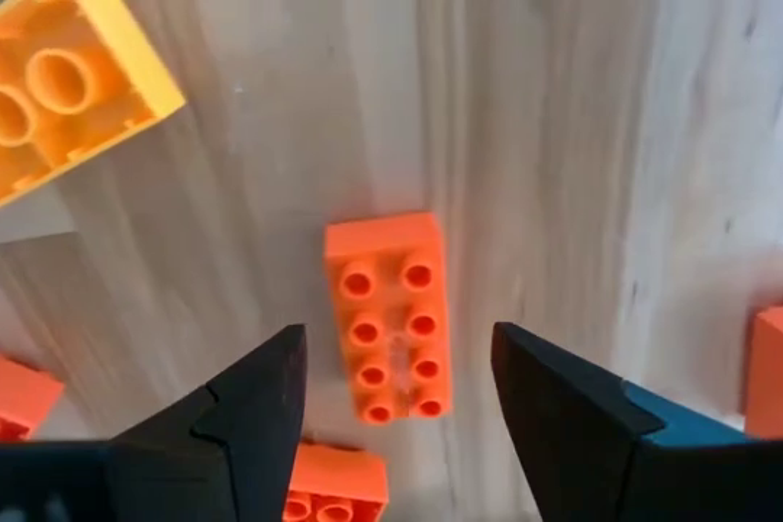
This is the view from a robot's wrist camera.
From the red block at (386, 296), is the yellow block at (25, 108) down or up in the frame? -> up
Which way across the photo must the yellow block at (25, 108) be dragged so that it reaches the red block at (386, 296)? Answer right or left. -> right
Along the gripper's pointing axis, does a displacement of 3.5 cm leave the fingertips short of the plane level with the red block at (386, 296)? -> nope
